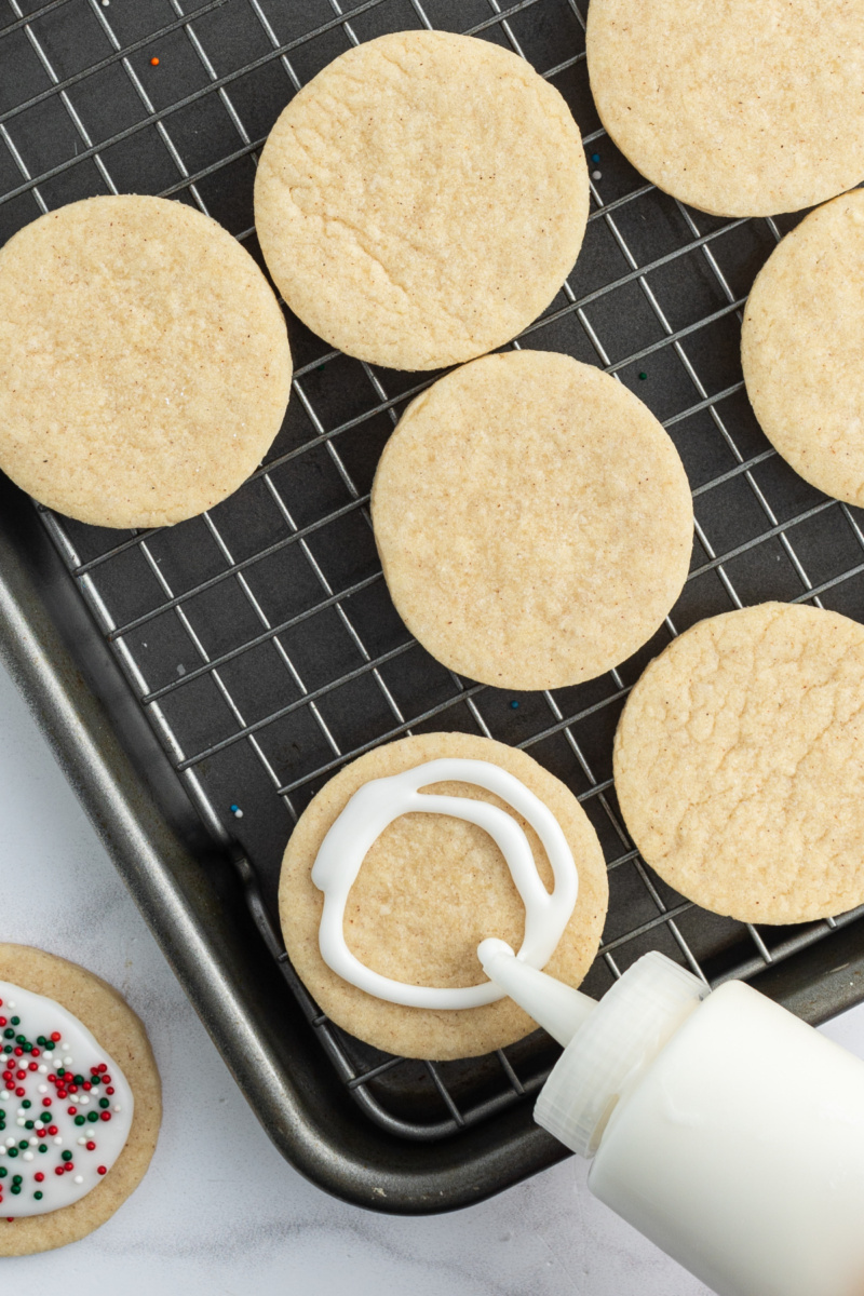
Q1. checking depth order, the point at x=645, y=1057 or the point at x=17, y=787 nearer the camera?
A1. The point at x=645, y=1057.

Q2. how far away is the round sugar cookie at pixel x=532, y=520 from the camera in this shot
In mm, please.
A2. 294 millimeters.

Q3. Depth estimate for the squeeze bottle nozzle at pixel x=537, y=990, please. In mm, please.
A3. 275 millimeters.

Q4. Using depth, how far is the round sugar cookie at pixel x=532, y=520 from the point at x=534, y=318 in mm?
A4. 40 millimeters.

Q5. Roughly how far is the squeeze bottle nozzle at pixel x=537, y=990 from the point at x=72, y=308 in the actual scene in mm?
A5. 158 millimeters.

